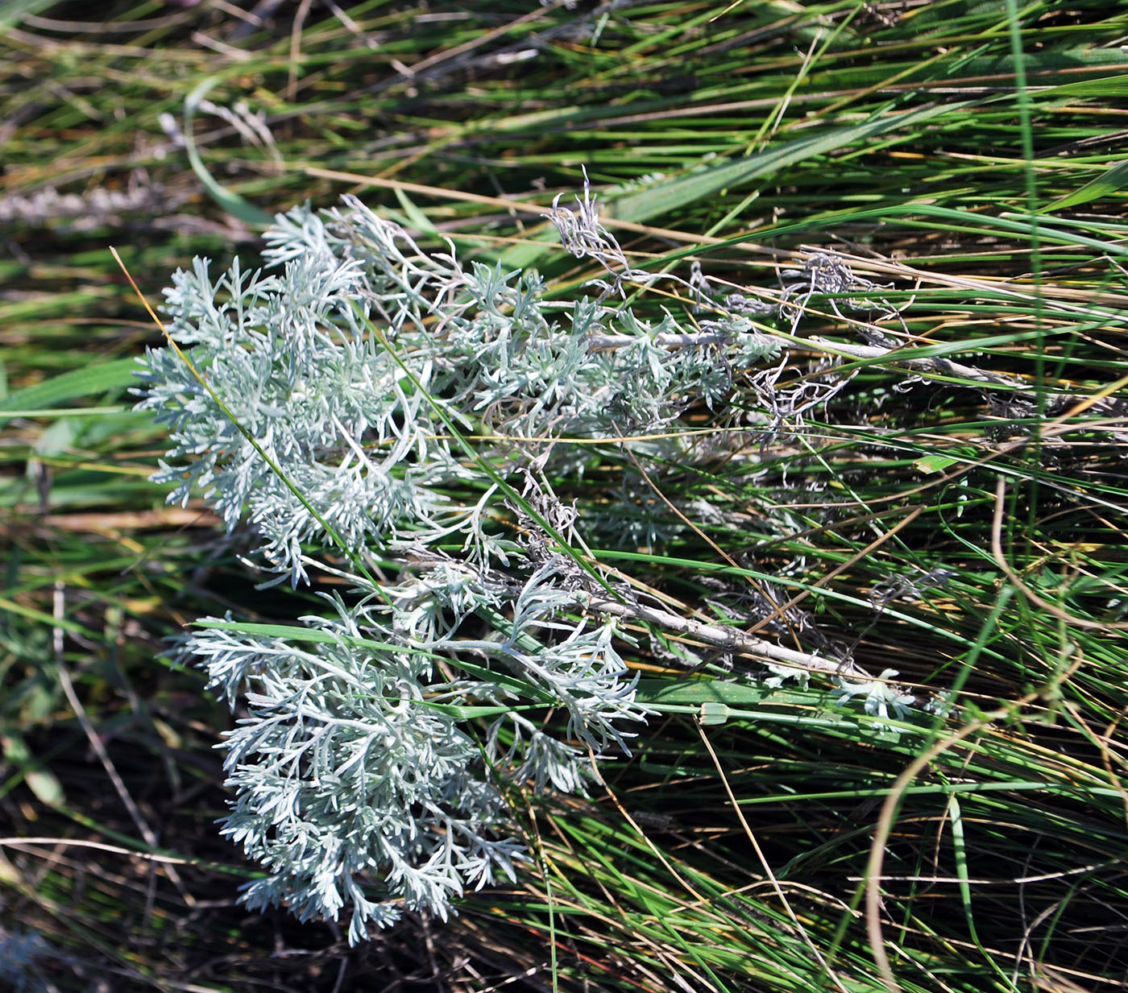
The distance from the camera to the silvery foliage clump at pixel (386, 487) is 29.2 cm.
